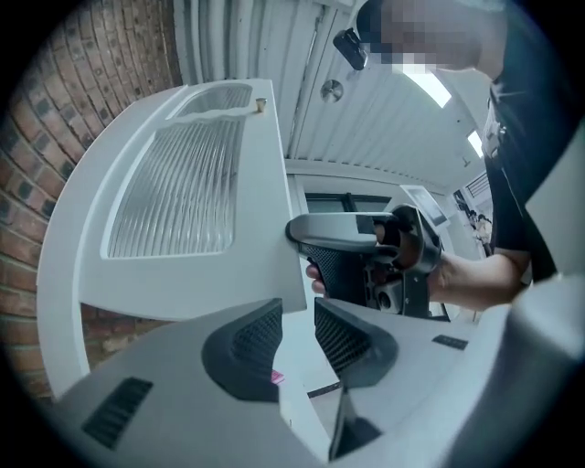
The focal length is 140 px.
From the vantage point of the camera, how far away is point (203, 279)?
11.7 cm

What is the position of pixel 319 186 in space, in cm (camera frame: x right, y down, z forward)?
(38.4, -72.2, 207.1)

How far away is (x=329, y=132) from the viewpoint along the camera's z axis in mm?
1462

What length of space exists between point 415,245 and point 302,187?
179.4 cm

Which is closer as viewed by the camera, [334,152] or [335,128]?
[335,128]

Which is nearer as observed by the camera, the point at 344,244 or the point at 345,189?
the point at 344,244

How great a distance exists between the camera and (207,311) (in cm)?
11.0

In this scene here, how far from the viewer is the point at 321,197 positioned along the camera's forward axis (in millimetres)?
2233

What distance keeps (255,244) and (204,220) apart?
66 millimetres

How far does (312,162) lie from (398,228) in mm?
2037

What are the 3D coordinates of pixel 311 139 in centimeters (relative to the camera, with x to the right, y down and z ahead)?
(20.9, -119.6, 155.2)

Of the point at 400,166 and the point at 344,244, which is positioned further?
the point at 400,166

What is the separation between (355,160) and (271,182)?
232.1cm

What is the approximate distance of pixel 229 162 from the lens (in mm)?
155

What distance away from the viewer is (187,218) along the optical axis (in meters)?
0.13

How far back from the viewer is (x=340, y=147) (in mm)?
1707

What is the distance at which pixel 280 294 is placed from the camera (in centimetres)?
12.2
